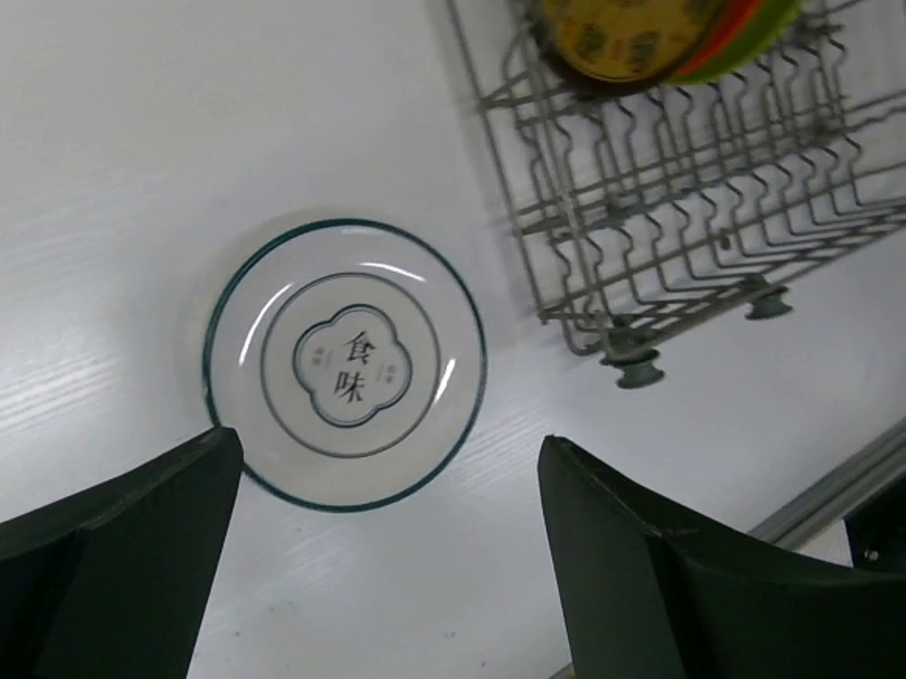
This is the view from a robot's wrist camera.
Prompt: Quick question: the white plate located at (345, 349) or the rack located at (669, 208), which is closer to the gripper's fingertips?
Response: The white plate

Prompt: Up or down in the image: which way must the white plate located at (345, 349) move to reach the green plate located at (756, 39)?
Response: Up

Prompt: State whether the orange plate located at (722, 39) appears to the left or right of the gripper in the photo.
Response: Right

Prompt: Getting the white plate located at (345, 349) to the green plate located at (756, 39) means moving it which way on screen, right or left?
Response: Right

